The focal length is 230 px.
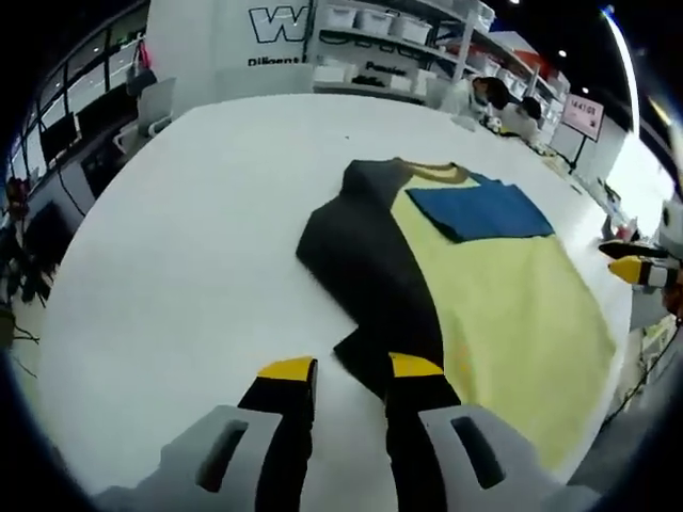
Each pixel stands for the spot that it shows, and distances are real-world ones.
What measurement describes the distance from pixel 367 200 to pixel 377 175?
6.8cm

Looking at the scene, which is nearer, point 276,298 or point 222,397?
point 222,397

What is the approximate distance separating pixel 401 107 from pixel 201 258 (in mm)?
884

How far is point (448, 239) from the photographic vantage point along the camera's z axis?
21.0 centimetres

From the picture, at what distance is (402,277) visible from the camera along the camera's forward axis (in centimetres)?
13.3

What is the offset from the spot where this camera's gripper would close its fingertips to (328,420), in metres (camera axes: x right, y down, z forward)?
(-0.008, 0.041, -0.023)

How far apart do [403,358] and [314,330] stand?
2.57 inches

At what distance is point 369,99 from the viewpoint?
747 millimetres

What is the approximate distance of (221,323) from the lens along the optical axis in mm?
131

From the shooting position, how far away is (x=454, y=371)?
0.402 feet

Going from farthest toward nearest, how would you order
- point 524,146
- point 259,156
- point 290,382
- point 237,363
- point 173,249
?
point 524,146 → point 259,156 → point 173,249 → point 237,363 → point 290,382

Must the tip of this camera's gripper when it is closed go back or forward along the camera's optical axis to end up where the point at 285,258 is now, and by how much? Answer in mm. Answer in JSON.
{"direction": "forward", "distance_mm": 50}

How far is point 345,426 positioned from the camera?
0.100m

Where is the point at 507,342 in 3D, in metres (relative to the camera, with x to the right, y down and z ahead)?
(0.129, 0.070, 0.139)

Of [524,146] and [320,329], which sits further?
[524,146]

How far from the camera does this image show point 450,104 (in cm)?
118.3

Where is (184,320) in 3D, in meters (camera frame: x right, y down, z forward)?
(-0.115, 0.046, 0.125)

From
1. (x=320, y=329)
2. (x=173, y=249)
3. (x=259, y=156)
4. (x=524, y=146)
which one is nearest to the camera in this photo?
(x=320, y=329)

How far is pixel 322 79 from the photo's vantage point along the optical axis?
144.2 centimetres

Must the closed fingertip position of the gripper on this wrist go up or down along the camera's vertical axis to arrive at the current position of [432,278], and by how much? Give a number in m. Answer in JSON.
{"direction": "up", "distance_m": 0.032}

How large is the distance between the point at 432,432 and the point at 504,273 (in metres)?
0.198

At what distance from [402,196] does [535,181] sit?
21.61 inches

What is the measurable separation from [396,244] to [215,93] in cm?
102.2

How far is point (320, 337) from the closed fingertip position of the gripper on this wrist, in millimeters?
18

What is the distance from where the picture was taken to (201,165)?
0.875 ft

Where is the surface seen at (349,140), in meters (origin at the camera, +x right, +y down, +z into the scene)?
(0.004, -0.205, 0.364)

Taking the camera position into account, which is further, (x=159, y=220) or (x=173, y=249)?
(x=159, y=220)
